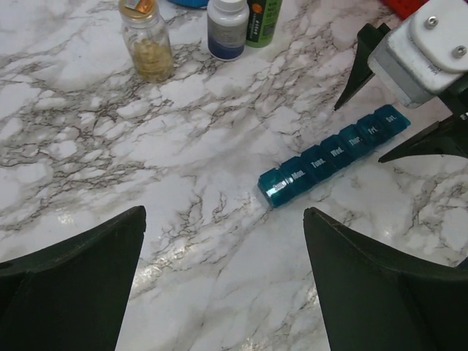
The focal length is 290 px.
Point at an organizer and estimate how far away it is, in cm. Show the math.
Position in the image: (304, 171)
Endpoints: (325, 139), (342, 168)
Apparent size = sqrt((342 - 325)^2 + (168 - 139)^2) = 34 px
Real size ≈ 3.9 cm
Distance from the camera = focal length * real size / apparent size = 290 * 3.9 / 34 = 33.3 cm
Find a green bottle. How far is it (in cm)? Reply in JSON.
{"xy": [260, 29], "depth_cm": 36.9}
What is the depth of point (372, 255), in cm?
8.5
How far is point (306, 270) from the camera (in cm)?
31.1
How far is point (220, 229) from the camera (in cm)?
31.8
